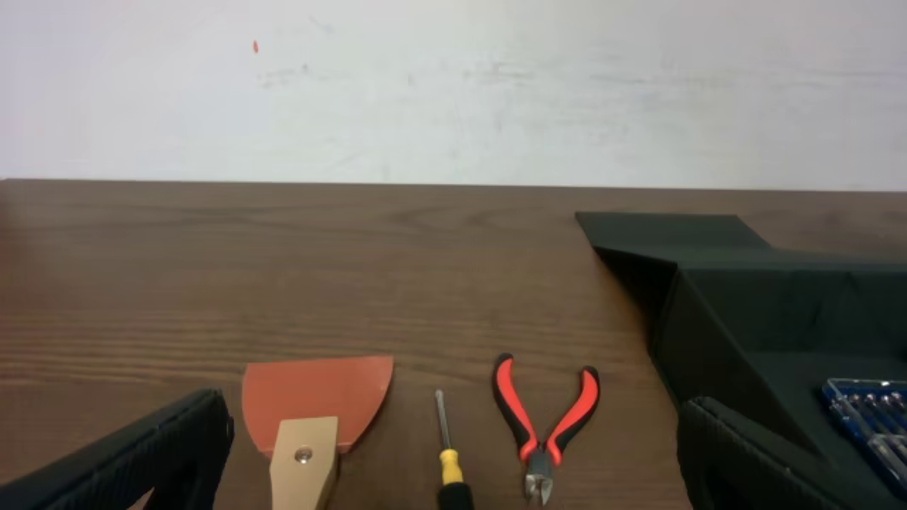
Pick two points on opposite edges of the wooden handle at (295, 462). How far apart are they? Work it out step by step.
Physical size: about 3.5 cm
Opposite edges: (271, 462), (335, 464)
Size in the image = sqrt((335 - 271)^2 + (464 - 462)^2) = 64 px
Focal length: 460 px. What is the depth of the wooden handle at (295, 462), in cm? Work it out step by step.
Depth = focal length * physical size / size in the image = 460 * 3.5 / 64 = 25.2 cm
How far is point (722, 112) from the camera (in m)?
0.622
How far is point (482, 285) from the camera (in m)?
0.430
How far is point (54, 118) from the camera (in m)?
0.607
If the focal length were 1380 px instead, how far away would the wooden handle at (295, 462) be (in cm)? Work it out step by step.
Depth = focal length * physical size / size in the image = 1380 * 3.5 / 64 = 75.5 cm
